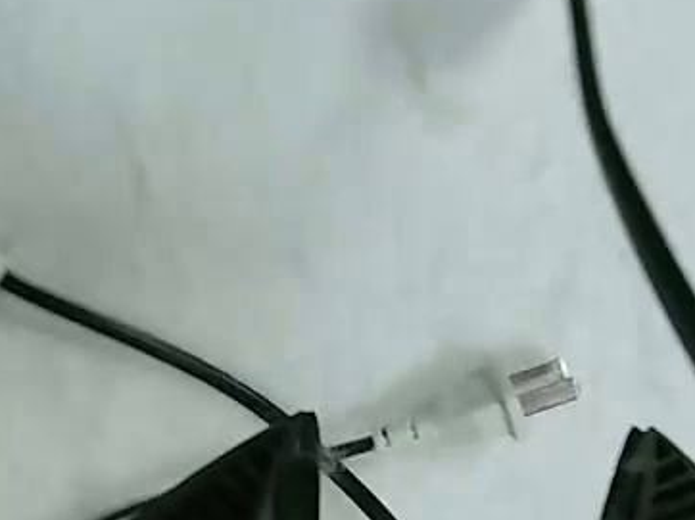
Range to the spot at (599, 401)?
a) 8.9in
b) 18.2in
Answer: a)
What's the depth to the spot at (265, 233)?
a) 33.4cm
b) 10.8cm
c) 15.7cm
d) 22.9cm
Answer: d)
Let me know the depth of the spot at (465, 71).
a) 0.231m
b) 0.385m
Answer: a)
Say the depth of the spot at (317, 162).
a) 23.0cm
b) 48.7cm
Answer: a)
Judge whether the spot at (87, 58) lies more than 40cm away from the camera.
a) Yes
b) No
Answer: b)
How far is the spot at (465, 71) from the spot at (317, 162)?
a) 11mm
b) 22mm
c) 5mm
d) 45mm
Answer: d)
